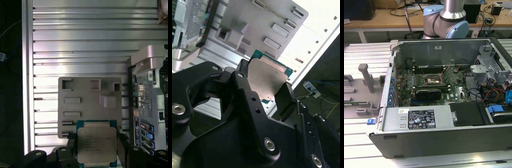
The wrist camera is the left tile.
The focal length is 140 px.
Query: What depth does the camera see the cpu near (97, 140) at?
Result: About 5.8 in.
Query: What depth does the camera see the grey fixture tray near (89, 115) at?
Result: About 18.5 in.
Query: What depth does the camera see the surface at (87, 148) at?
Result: About 5.8 in.
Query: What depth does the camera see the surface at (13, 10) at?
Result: About 52.1 in.
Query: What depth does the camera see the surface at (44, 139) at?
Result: About 18.6 in.
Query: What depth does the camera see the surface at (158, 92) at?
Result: About 12.5 in.
